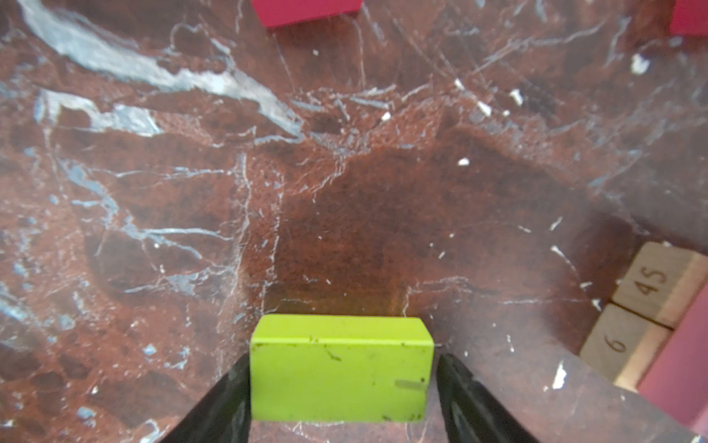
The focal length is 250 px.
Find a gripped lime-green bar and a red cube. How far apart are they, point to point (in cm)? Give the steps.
Gripped lime-green bar: at (335, 368), depth ≈ 8.2 cm
Red cube: at (276, 16), depth ≈ 7.1 cm
Difference in the image plane ≈ 10.1 cm
Depth difference = 8.2 - 7.1 = 1.1 cm
Total distance = √(difference in the image plane² + depth difference²) = √(10.1² + 1.1²) = 10.2 cm
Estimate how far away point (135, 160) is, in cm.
8.1
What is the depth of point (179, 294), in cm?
9.1
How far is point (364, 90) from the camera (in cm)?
8.1
